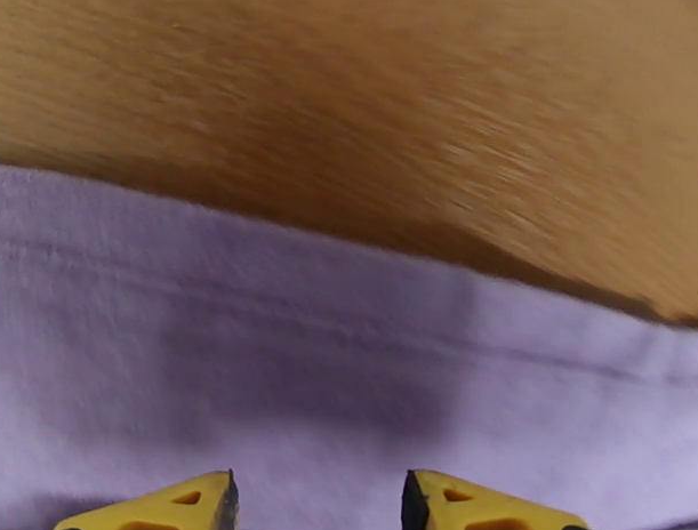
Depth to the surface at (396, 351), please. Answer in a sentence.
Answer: The camera is separated from the surface at (396, 351) by 106 mm.
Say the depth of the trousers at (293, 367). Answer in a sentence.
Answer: The photo places the trousers at (293, 367) at a depth of 102 mm.
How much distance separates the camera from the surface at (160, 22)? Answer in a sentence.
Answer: From where the picture was taken, the surface at (160, 22) is about 85 mm away.
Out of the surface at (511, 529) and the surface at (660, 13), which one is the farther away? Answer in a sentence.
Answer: As for the surface at (511, 529) and the surface at (660, 13), the farther away is the surface at (660, 13).
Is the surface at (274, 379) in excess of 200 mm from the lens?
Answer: No
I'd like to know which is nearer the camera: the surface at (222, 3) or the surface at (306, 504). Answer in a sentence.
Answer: Of the two, the surface at (222, 3) and the surface at (306, 504), the one nearest the camera is the surface at (222, 3).
